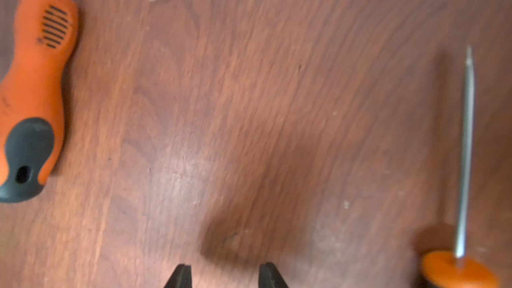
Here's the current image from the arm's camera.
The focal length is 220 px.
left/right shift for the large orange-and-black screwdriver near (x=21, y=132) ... left 83 mm
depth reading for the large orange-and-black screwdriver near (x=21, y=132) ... 88 mm
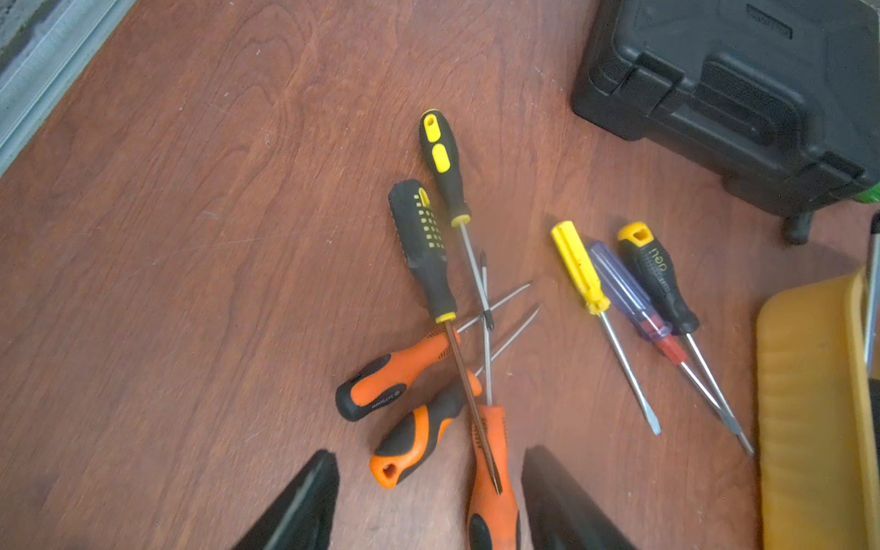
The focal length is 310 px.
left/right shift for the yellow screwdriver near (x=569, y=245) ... right 101 mm
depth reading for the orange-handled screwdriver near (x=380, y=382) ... 179 mm
